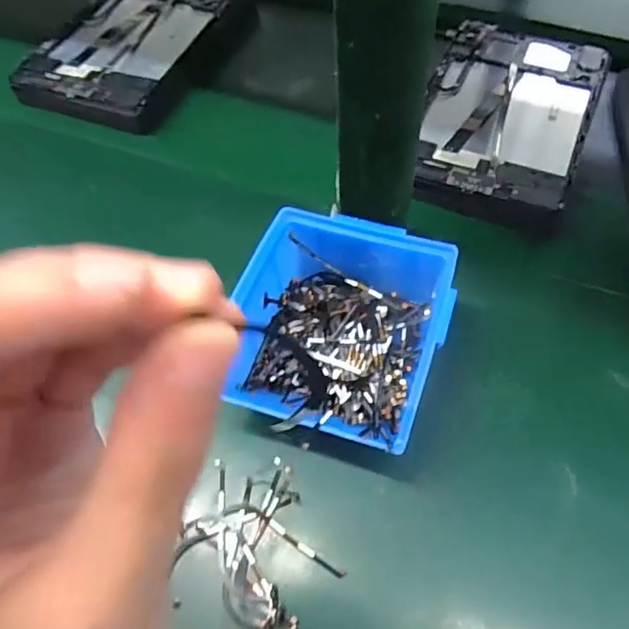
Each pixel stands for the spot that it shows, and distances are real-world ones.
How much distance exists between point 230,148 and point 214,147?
0.59 inches

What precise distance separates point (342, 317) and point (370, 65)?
15.4cm

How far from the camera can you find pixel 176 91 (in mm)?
534

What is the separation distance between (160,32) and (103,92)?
11.0 cm

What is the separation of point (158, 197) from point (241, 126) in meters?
0.130

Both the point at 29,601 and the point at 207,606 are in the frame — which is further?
the point at 207,606

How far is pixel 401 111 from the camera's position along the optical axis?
0.310 metres

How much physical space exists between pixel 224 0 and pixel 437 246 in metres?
0.441

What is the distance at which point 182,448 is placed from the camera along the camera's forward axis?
0.290 feet

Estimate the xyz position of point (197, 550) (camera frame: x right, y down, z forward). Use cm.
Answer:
(-6.5, 13.3, 30.1)

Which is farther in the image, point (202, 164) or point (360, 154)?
point (202, 164)

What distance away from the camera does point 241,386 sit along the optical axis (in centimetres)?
33.2

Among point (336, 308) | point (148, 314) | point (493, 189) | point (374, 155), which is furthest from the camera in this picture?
point (493, 189)

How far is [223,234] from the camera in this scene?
0.472m

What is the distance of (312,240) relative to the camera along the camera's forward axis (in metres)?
0.366

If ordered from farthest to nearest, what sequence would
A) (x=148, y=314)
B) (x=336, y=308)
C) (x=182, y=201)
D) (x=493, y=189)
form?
(x=182, y=201) → (x=493, y=189) → (x=336, y=308) → (x=148, y=314)

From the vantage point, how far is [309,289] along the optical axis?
15.10 inches

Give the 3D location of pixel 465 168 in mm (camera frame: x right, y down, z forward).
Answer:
(125, -121, 431)

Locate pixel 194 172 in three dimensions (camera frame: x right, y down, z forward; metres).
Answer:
(-0.109, -0.130, 0.492)

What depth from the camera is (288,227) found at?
356mm

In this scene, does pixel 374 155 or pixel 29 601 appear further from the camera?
pixel 374 155

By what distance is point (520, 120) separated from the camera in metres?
0.462

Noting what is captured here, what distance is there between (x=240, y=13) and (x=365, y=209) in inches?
15.32
